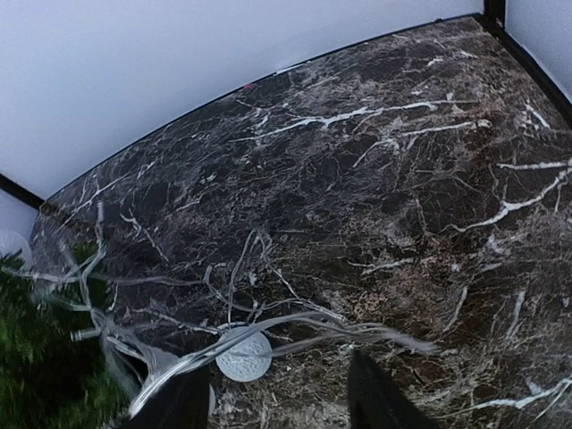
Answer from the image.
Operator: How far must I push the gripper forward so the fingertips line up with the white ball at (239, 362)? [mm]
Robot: about 125 mm
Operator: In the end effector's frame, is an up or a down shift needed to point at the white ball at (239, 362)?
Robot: down
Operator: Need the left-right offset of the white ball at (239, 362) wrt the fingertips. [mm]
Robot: left: 39 mm
